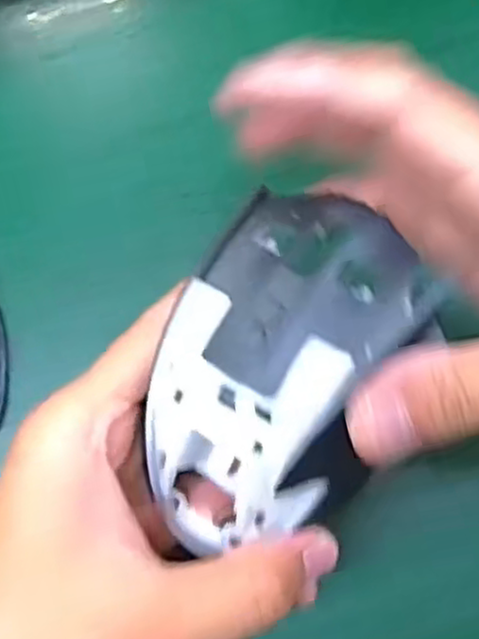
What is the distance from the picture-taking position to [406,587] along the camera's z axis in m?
0.286

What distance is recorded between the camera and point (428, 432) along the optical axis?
0.604 feet

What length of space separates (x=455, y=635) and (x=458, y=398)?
5.74 inches

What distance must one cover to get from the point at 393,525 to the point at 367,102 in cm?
17.1

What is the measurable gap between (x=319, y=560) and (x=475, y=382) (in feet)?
0.236

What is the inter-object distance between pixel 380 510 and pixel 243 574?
10.2 centimetres

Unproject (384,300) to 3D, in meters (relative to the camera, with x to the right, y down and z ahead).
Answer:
(0.042, -0.006, 0.205)

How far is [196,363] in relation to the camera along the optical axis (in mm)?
210

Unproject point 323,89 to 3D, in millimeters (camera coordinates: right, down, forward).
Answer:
(23, -64, 194)

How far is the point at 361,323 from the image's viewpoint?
0.666 feet

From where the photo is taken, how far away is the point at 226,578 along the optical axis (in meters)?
0.201

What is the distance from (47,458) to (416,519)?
0.153m

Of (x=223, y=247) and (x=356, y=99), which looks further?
(x=223, y=247)

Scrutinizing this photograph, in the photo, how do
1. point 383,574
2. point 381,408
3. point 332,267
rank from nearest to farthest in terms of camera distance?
point 381,408
point 332,267
point 383,574

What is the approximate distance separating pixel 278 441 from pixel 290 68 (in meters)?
0.103

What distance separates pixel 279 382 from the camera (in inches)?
7.88

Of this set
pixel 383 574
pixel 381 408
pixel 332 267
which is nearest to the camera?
pixel 381 408

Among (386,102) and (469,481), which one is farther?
(469,481)

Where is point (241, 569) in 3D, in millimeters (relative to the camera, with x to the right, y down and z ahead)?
(1, 67, 203)

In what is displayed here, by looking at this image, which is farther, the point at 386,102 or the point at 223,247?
the point at 223,247

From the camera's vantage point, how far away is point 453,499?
0.964ft

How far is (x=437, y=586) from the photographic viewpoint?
288mm

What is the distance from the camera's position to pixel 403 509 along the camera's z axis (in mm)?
291
